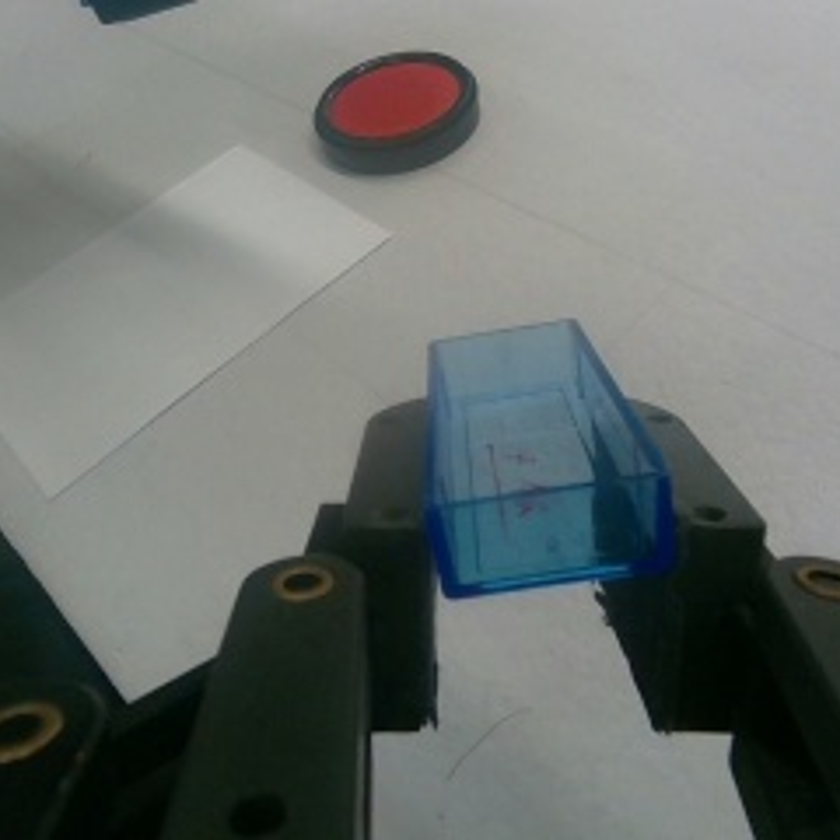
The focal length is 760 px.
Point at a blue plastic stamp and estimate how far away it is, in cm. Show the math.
Pixel: (547, 477)
Endpoints: (428, 469), (651, 442)
Size in the image = √((651 - 428)² + (469 - 442)²) = 225 px
Physical size ≈ 2.5 cm
Depth = focal length × physical size / size in the image = 760 × 2.5 / 225 = 8.4 cm
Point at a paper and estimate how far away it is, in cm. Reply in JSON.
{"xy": [78, 358], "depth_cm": 27.2}
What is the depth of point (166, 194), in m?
0.322
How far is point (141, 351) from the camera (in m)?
0.269
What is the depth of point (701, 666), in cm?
7.8
